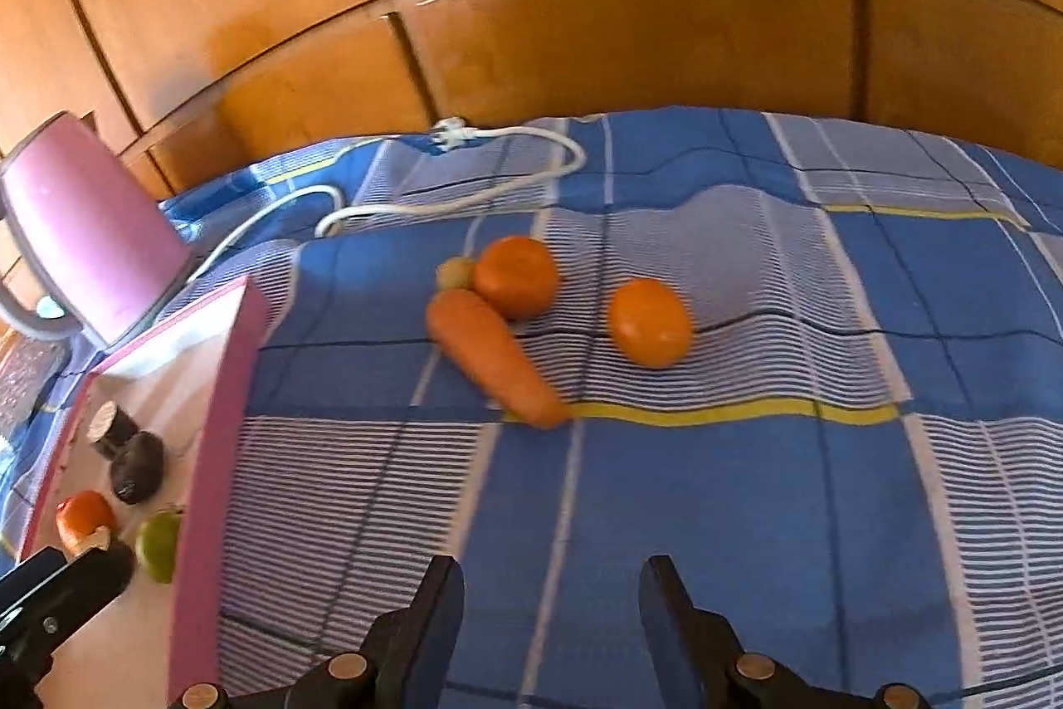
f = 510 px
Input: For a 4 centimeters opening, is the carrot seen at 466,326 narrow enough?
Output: yes
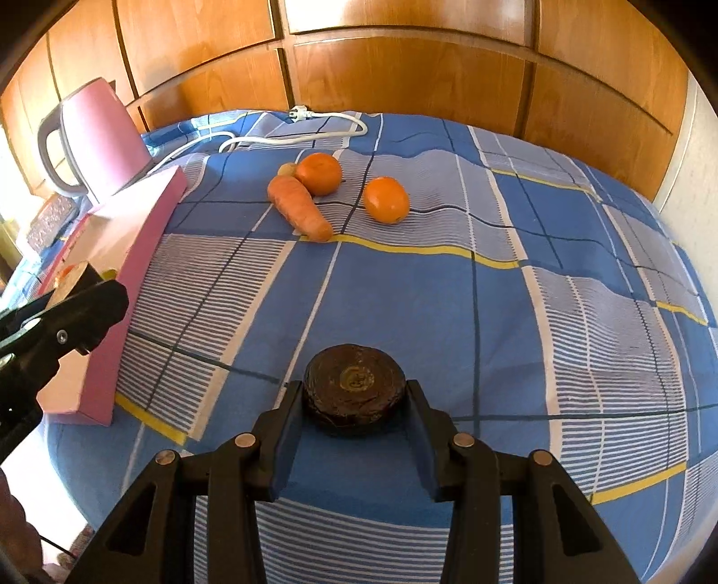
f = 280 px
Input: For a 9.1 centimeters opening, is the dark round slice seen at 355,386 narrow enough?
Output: yes
